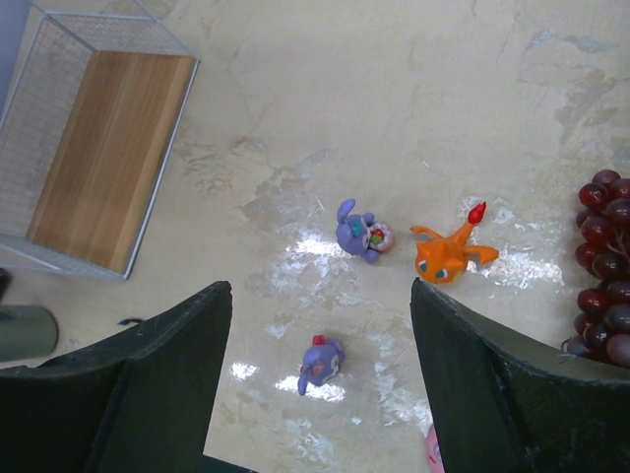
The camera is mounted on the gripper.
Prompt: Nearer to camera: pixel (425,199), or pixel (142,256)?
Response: Checking pixel (425,199) against pixel (142,256), the one with less depth is pixel (425,199).

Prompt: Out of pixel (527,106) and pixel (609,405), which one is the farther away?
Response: Comparing how far pixel (527,106) and pixel (609,405) are from the camera, the farther is pixel (527,106).

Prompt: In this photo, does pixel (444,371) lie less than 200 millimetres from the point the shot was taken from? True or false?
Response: True.

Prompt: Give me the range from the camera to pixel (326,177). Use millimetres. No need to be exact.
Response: In camera coordinates, pixel (326,177) has a depth of 415 millimetres.

